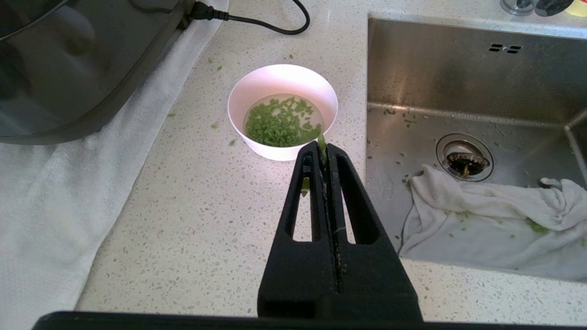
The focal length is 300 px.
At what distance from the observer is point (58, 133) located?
10.33 inches

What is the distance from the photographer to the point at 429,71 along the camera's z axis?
564mm

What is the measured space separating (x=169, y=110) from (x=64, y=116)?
13.2 cm

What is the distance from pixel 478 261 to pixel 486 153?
0.232 metres

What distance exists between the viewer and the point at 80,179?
336 millimetres

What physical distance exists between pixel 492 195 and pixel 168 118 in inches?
22.43

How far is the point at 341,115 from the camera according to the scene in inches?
14.25

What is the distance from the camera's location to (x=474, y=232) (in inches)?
20.43

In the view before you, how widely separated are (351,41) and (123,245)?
0.394 meters

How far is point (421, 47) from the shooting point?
20.71 inches

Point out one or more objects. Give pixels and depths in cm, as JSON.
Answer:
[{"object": "bowl", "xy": [283, 78], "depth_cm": 35.3}]

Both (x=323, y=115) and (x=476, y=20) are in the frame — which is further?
(x=476, y=20)

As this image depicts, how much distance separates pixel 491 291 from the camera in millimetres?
269

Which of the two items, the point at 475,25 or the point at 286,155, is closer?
the point at 286,155

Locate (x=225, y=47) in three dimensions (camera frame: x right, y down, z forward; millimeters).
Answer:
(-98, -169, 425)

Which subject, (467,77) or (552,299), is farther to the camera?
(467,77)

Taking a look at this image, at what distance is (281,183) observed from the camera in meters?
0.321

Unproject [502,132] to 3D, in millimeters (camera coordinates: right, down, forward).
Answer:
(449, -68, 628)
